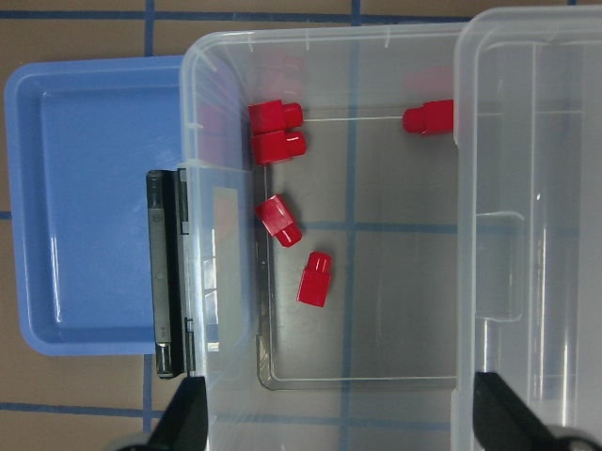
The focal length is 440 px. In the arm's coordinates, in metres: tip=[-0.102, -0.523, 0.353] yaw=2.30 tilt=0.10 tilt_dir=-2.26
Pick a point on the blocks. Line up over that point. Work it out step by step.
Blocks: at (315, 278)
Where the gripper would land: (322, 276)
Gap right in the image ≈ -0.007 m
Gap up in the image ≈ -0.002 m
Image right, in the arm's axes = (cos(yaw), sin(yaw)) = (cos(2.30), sin(2.30)) = (-0.666, 0.746)
Image up, in the arm's axes = (-sin(yaw), cos(yaw)) = (-0.746, -0.666)
Move = gap right · image right + gap up · image up = -0.007 · (-0.666, 0.746) + (-0.002) · (-0.746, -0.666) = (0.006, -0.004) m
New position = tip + move = (-0.102, -0.523) + (0.006, -0.004) = (-0.096, -0.527) m
Distance to move = √(0.006² + (-0.004)²) = 0.007 m
Lined up already (within 0.02 m)? 0.007 < 0.02, so yes
